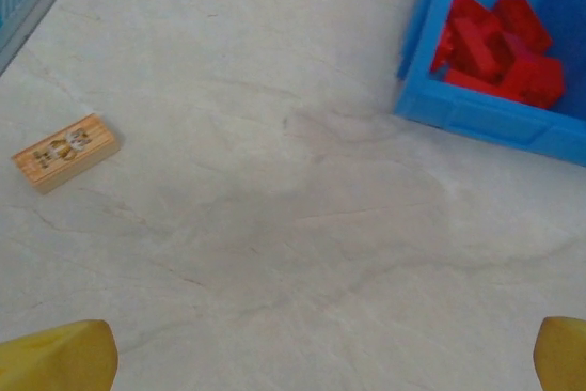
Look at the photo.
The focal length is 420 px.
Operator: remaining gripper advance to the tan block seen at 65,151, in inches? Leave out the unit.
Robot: 7.7
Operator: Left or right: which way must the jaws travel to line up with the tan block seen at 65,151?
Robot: left
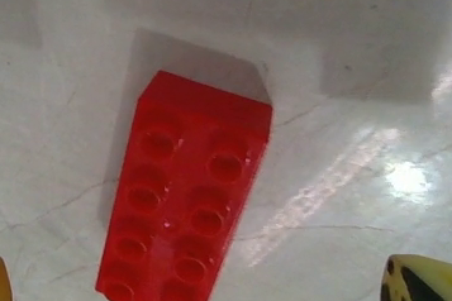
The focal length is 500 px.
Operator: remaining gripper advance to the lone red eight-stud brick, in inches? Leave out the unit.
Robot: 1.2
